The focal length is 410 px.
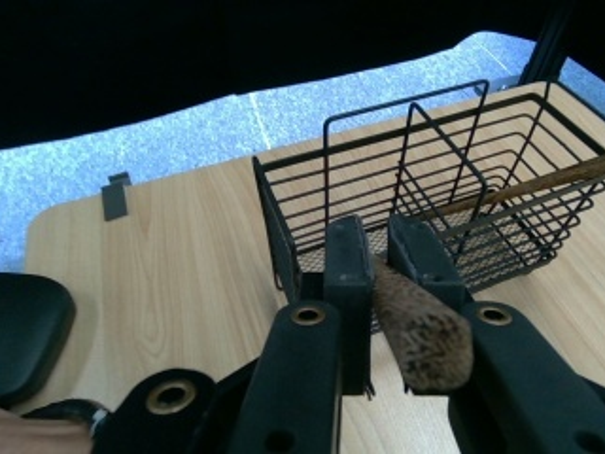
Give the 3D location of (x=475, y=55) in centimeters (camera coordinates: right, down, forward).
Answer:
(72.0, -71.2, 164.4)

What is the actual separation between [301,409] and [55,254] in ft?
1.265

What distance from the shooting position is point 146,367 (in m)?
0.306

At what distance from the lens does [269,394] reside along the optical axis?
0.056 m

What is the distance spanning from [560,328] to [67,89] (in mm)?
1159

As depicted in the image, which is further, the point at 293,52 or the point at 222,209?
the point at 293,52

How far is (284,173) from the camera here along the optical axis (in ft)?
1.395

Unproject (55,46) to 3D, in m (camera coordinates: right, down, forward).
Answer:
(-0.547, -0.403, 0.960)

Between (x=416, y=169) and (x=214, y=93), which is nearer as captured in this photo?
(x=416, y=169)

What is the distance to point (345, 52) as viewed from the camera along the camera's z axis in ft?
4.000

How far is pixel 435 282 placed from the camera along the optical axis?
0.078 metres

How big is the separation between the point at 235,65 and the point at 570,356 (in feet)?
3.513

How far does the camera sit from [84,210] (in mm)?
403

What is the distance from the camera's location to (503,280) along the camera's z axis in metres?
0.320

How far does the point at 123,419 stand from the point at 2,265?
135.5cm

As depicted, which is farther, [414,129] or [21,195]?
[21,195]

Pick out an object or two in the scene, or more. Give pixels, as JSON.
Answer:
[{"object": "basket", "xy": [430, 178]}]

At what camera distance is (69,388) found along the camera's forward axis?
302 mm
